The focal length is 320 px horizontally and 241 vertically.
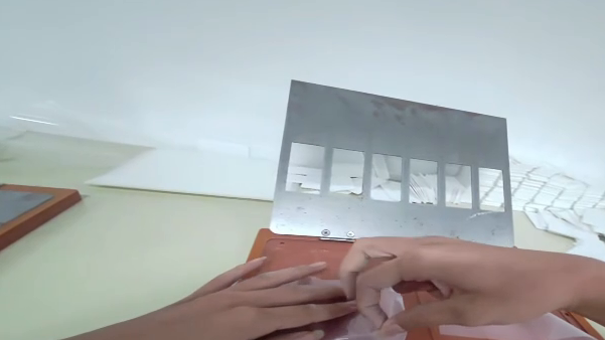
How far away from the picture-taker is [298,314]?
18.9 centimetres

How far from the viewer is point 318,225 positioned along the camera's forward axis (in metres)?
0.334

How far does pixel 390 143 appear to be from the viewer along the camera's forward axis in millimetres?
392

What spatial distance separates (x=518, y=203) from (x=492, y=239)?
22.3 cm

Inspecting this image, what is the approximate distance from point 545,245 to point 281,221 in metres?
0.374

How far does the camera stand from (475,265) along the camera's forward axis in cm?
14.4

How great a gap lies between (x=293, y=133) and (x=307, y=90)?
0.080 metres

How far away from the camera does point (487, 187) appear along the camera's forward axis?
19.15 inches

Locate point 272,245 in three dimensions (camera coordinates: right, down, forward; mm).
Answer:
(-31, 96, 313)

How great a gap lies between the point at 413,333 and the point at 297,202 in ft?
0.687

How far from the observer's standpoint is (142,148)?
61.4cm

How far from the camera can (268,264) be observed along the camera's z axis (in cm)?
28.3

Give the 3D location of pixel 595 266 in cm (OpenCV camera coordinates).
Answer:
(14.9, 6.1, 12.4)

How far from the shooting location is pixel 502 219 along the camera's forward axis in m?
0.339

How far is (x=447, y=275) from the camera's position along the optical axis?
5.80 inches

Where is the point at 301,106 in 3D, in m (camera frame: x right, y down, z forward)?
(0.003, -0.093, 0.416)

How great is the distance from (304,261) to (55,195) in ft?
0.900
